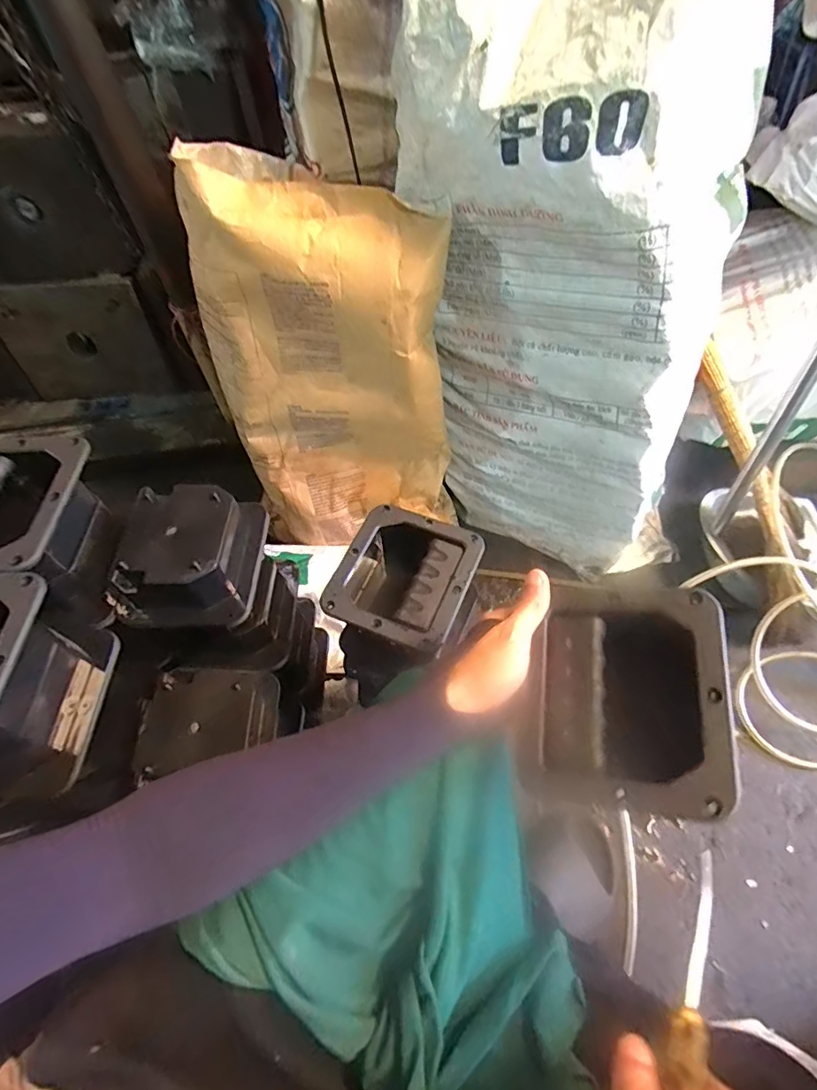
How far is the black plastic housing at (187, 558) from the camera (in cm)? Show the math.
Edge pixels: (115, 556), (264, 556)
Actual size ≈ 15.3 cm
Size in pixels = 264 - 115 = 149 px
Focal length ≈ 520 px
Depth = focal length × actual size / size in pixels = 520 × 15.3 / 149 = 53.4 cm
